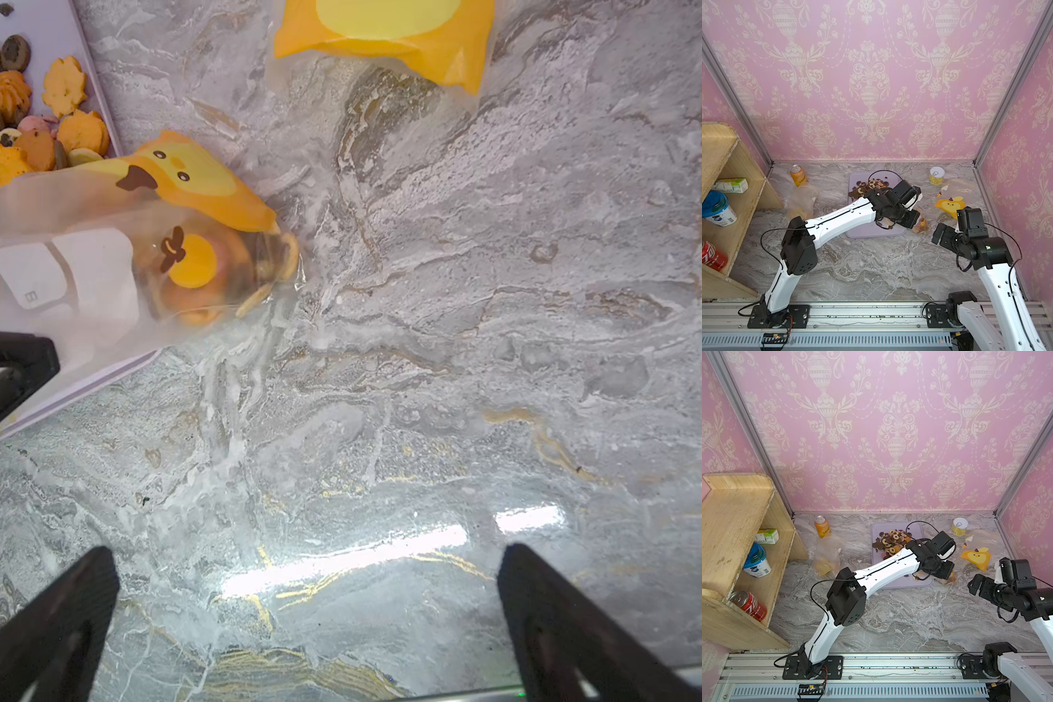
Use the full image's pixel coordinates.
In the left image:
- sideways and up-down TCP shift to the ziploc bag seen at column 80, row 267: 9 cm to the left, then 4 cm up
- axial distance tip to the ziploc bag seen at column 80, row 267: 10 cm
